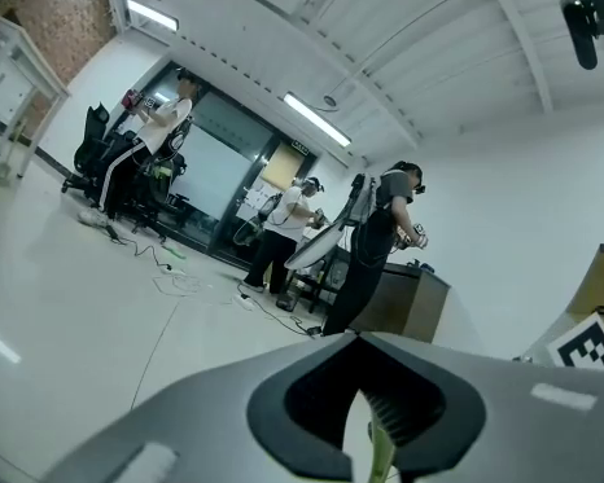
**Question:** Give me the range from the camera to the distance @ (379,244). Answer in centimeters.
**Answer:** Looks like 117.0 centimeters.

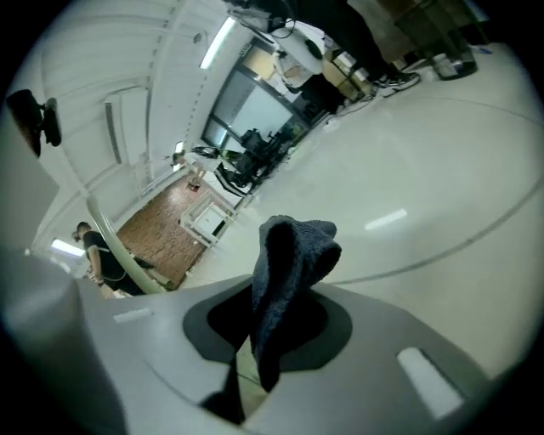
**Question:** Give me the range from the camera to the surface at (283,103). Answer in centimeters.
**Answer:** Looks like 244.0 centimeters.

